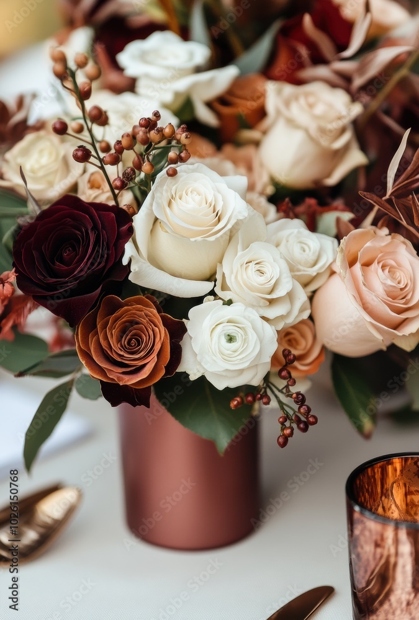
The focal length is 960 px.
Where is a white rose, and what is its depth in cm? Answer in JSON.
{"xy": [185, 230], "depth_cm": 53.3}
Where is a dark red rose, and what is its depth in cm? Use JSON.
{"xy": [71, 255], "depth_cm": 53.8}
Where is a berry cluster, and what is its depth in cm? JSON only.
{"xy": [128, 141], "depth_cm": 53.7}
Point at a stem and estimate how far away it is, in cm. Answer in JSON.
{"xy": [92, 136], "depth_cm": 55.5}
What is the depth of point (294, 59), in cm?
75.3
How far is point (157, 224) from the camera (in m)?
0.550
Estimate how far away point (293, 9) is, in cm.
81.0
